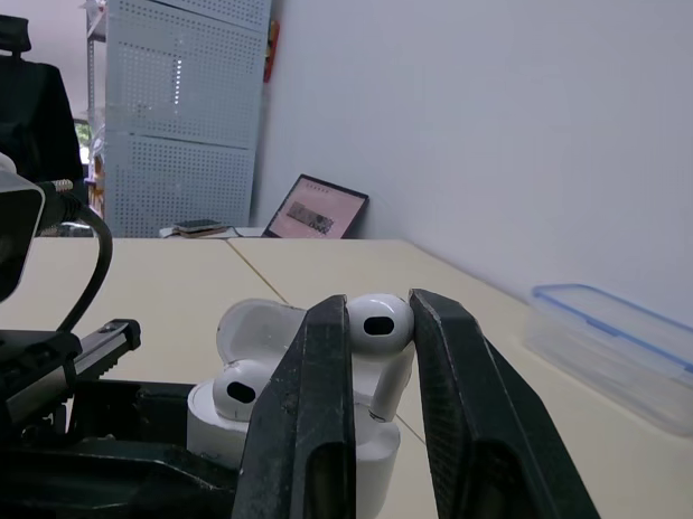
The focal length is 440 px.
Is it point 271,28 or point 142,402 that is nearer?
point 142,402

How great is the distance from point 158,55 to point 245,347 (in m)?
1.250

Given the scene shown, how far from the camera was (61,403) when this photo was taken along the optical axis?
0.421 feet

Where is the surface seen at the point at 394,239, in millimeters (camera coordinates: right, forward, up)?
(100, 923, 41)

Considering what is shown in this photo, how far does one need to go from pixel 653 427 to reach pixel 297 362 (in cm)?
49.2

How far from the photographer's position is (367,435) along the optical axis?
3.87 inches

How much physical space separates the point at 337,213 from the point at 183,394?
887 millimetres

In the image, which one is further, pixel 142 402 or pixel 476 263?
pixel 476 263

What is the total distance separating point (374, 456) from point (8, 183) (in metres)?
0.118

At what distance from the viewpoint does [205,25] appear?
3.806 feet

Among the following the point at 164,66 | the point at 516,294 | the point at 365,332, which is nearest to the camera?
the point at 365,332

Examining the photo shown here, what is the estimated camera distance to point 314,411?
61 mm

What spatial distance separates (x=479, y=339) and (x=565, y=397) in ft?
1.465

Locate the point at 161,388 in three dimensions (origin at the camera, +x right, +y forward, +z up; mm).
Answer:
(-57, 133, -40)

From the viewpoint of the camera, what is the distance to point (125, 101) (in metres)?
1.131

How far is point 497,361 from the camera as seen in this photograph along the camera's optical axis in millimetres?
70

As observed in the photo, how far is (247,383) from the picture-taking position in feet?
0.335

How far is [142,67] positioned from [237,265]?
807mm

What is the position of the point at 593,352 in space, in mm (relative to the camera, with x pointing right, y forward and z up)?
(270, 471, -102)

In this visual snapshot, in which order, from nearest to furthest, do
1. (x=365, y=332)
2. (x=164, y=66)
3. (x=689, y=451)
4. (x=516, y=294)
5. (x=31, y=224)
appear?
1. (x=365, y=332)
2. (x=31, y=224)
3. (x=689, y=451)
4. (x=516, y=294)
5. (x=164, y=66)

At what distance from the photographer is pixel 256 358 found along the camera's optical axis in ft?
0.368

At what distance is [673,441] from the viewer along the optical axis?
408mm
